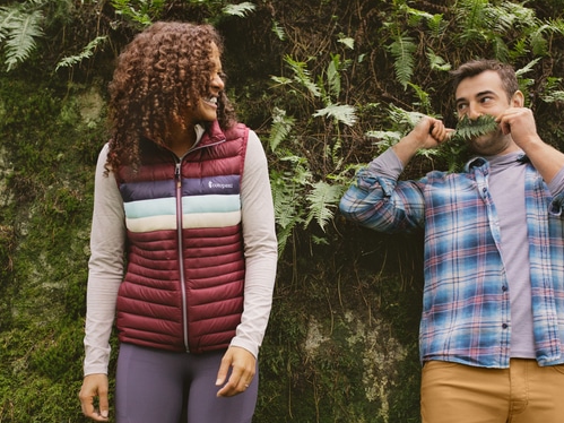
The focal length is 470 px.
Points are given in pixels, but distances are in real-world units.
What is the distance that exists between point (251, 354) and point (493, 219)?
176 cm

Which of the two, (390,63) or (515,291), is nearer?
(515,291)

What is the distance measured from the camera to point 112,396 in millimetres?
3323

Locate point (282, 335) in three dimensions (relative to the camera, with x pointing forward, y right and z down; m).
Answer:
(3.49, 0.00, 0.93)

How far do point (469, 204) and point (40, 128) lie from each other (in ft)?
10.6

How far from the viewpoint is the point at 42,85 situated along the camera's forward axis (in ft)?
12.1

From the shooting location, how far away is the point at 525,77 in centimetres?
393

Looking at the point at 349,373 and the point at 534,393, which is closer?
the point at 534,393

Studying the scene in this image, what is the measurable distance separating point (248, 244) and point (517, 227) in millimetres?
1730

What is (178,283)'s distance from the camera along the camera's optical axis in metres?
2.42

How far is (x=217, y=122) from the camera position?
2.63 meters

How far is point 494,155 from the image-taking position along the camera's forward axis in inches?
131

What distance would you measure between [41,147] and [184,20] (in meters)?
1.51

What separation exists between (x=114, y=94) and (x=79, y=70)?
1.43 m

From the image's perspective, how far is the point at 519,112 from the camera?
3.03m

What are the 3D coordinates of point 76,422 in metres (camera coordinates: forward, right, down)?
(3.24, -1.44, 1.47)

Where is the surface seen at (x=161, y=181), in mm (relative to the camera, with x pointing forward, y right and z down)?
(2493, -649, -160)

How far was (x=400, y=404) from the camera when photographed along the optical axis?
349 cm

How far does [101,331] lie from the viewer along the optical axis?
256cm

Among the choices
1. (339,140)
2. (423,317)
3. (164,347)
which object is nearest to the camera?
(164,347)

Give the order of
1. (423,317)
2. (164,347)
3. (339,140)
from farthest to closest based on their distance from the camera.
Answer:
(339,140) → (423,317) → (164,347)

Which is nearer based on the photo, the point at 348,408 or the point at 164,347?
the point at 164,347

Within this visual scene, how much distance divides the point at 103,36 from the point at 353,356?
312 cm
